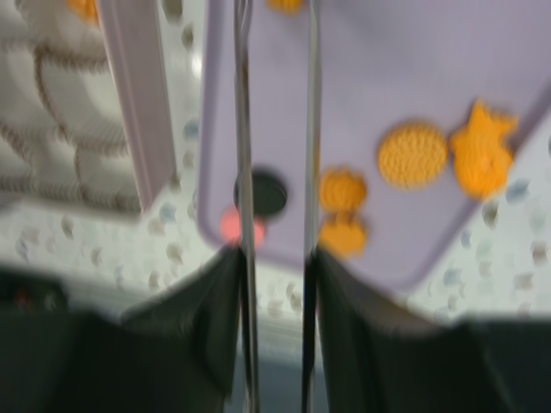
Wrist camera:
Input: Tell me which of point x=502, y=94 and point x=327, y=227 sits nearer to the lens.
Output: point x=502, y=94
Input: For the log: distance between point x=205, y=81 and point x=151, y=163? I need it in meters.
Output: 0.074
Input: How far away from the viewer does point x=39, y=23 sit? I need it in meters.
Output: 0.212
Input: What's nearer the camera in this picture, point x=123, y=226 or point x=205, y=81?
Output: point x=205, y=81
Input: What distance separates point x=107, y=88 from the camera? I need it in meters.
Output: 0.256
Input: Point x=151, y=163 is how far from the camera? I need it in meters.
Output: 0.255
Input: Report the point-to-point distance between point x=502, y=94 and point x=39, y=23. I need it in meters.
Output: 0.298
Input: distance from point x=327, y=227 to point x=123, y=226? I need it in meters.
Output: 0.221
